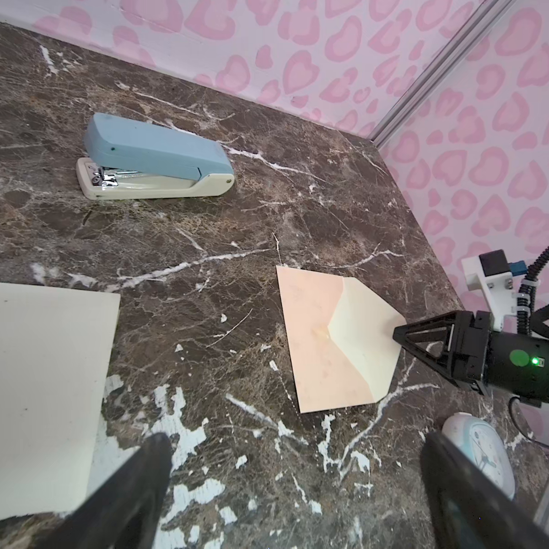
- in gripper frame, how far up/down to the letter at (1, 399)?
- 6.5 cm down
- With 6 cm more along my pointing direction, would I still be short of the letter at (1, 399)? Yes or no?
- Yes
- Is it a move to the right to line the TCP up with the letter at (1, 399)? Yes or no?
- No
